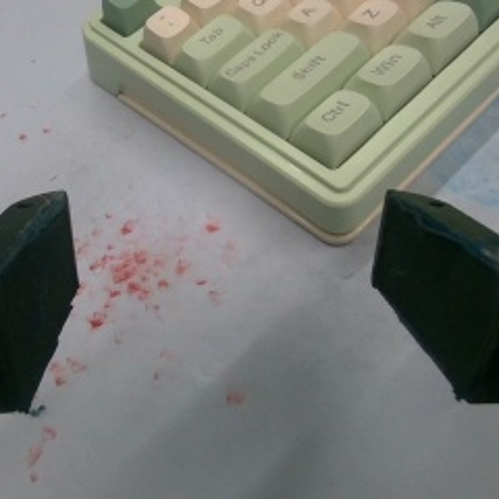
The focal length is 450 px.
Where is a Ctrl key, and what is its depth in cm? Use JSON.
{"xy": [337, 127], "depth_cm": 12.8}
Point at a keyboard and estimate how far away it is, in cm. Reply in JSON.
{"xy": [319, 92], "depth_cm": 13.9}
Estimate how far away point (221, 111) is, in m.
0.149
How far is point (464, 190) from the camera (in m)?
0.141
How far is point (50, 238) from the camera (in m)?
0.095
